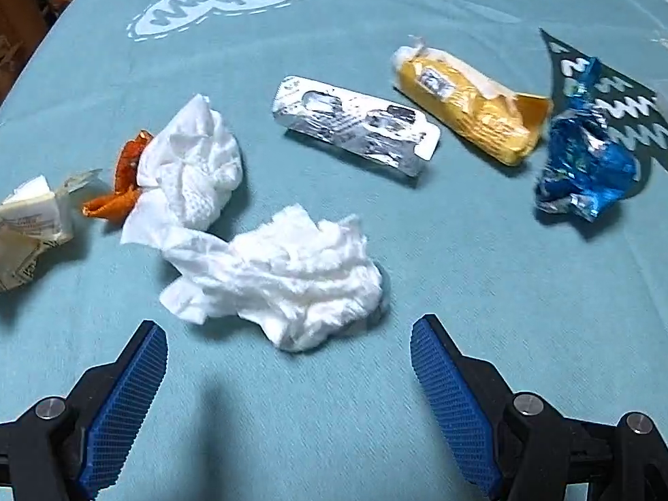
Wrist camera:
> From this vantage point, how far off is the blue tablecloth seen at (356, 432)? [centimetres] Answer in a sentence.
The blue tablecloth seen at (356, 432) appears at a camera distance of 12.8 centimetres.
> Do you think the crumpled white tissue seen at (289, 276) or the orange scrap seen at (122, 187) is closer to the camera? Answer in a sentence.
Between the crumpled white tissue seen at (289, 276) and the orange scrap seen at (122, 187), the one more in the foreground is the crumpled white tissue.
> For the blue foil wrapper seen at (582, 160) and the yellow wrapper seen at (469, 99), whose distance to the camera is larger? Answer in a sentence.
Seen from the camera, of the blue foil wrapper seen at (582, 160) and the yellow wrapper seen at (469, 99) the further one is the yellow wrapper.
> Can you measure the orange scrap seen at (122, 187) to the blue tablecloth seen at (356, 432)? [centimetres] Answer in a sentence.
The orange scrap seen at (122, 187) and the blue tablecloth seen at (356, 432) sit about 15.8 centimetres from each other.
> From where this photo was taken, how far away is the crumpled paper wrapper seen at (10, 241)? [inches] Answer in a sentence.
The crumpled paper wrapper seen at (10, 241) is at a depth of 6.4 inches.
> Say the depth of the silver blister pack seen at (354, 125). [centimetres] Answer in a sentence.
The camera is separated from the silver blister pack seen at (354, 125) by 18.2 centimetres.
